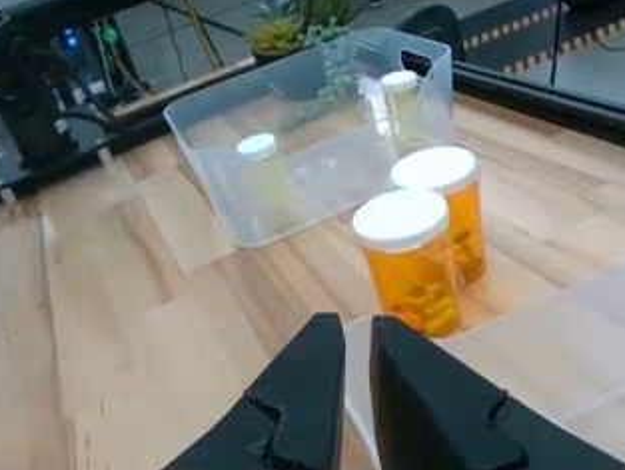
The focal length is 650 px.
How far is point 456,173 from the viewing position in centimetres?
32.8

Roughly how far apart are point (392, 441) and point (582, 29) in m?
3.439

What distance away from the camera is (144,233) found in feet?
1.688

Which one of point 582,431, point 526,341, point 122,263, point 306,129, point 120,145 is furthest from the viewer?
point 120,145

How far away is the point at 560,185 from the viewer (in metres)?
0.412

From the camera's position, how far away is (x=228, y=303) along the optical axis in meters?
0.399

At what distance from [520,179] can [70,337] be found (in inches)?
12.19

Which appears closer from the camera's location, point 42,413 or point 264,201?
point 42,413

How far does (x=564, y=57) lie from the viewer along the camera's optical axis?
2.858 meters

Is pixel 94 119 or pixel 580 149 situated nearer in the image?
pixel 580 149

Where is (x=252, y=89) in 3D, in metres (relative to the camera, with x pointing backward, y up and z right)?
(-0.593, 0.134, -0.055)

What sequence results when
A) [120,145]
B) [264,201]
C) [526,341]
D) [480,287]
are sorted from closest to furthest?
1. [526,341]
2. [480,287]
3. [264,201]
4. [120,145]

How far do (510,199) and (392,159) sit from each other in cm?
8.7

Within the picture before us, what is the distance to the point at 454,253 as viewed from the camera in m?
0.339

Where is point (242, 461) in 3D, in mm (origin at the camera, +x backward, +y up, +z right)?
(-60, -21, -7)

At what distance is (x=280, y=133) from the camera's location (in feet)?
1.992

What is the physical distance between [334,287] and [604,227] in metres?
0.155

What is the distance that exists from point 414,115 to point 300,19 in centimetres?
25.5

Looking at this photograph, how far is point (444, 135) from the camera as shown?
1.520 feet

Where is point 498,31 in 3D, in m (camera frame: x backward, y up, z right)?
(-3.400, 1.070, 0.975)

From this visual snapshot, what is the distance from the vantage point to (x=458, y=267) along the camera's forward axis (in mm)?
346

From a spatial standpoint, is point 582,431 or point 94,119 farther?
point 94,119

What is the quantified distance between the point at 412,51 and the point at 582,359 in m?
0.305
